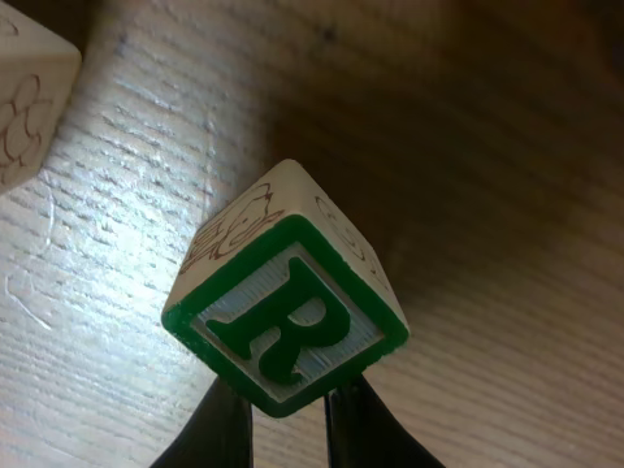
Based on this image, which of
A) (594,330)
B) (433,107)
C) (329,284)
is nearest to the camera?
(329,284)

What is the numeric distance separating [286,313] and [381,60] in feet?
0.165

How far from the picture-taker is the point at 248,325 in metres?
0.065

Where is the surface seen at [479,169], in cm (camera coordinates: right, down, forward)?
(3.4, -1.3, 9.1)

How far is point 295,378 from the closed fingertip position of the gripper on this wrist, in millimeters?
27

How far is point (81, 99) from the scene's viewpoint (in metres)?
0.078

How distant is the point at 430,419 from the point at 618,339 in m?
0.051

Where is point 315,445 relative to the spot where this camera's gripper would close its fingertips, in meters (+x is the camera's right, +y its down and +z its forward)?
(0.009, 0.026, 0.027)

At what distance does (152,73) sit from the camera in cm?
7.8

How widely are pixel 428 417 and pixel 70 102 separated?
0.118m

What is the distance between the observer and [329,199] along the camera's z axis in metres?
0.088

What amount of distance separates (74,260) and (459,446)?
4.56 inches

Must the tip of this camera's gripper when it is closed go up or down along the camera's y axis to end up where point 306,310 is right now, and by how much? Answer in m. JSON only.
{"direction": "up", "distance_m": 0.023}

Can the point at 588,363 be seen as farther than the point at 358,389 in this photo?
Yes

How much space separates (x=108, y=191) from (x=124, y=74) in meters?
0.025

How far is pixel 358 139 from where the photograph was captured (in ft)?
0.282

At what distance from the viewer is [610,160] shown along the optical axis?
0.092 metres

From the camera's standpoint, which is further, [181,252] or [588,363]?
[588,363]

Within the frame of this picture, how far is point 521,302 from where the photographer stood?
0.105 meters

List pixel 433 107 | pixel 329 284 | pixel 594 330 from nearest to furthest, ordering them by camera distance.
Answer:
pixel 329 284
pixel 433 107
pixel 594 330

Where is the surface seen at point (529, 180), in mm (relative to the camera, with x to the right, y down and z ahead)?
(45, -11, 92)

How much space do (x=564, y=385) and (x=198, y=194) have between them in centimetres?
10.7

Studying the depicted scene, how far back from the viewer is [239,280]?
6.2 centimetres

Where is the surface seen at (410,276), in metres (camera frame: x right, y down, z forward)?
(0.022, 0.010, 0.100)

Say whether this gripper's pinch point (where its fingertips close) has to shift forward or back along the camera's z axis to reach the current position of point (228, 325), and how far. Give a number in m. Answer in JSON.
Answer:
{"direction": "back", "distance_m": 0.029}

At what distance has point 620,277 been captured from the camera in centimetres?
10.4

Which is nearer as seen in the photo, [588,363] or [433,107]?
[433,107]
